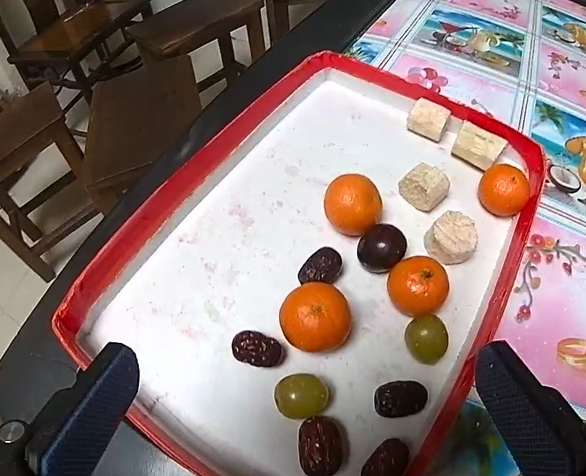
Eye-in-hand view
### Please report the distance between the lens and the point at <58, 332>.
187 mm

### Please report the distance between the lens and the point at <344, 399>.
197 mm

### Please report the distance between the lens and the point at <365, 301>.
225 mm

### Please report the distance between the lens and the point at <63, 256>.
1176 mm

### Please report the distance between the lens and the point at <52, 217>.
1268 mm

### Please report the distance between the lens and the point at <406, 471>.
160 mm

